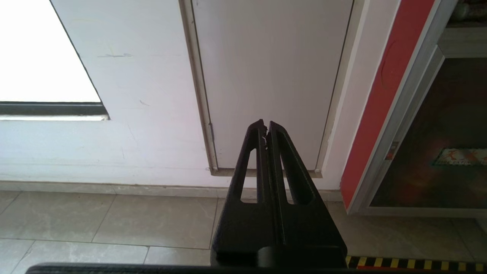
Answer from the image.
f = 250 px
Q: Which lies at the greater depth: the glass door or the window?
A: window
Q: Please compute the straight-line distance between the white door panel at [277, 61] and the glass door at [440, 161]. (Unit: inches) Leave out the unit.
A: 27.1
